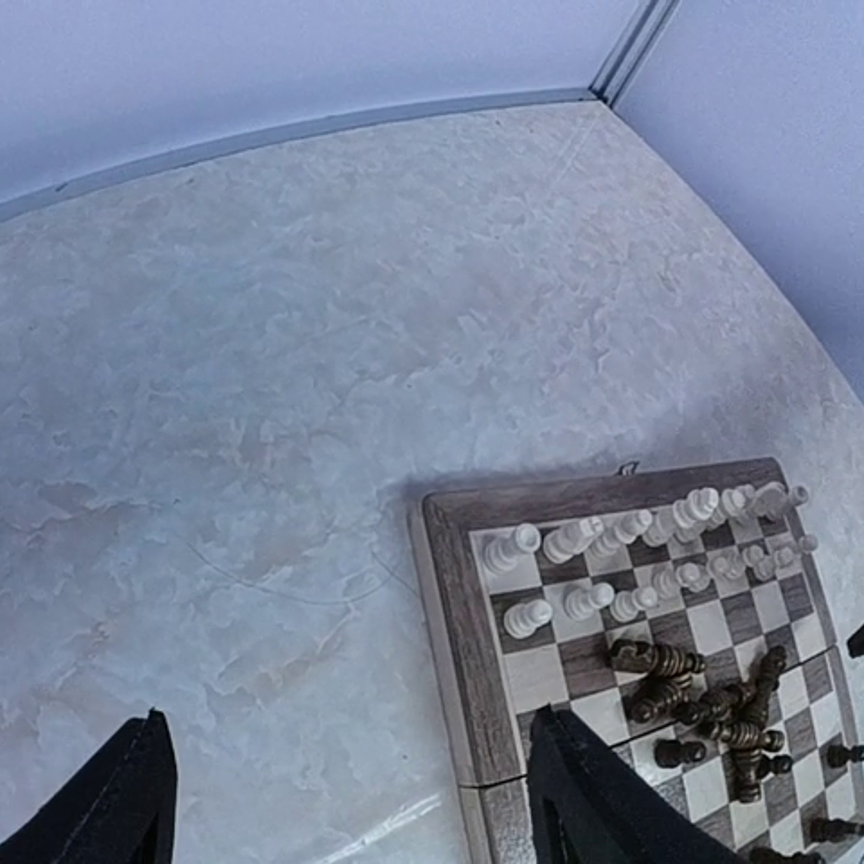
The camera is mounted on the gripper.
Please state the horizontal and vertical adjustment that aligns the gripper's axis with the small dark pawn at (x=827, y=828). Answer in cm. You'd move 29.1 cm right and 23.7 cm down.
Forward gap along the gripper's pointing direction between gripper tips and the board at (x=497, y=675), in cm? The board at (x=497, y=675) is 13.5 cm ahead.
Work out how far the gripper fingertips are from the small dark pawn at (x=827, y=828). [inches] About 14.9 in.
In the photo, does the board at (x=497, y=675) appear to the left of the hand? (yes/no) No
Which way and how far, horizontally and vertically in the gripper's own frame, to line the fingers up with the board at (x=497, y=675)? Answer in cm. Move 7.1 cm right and 13.4 cm down.
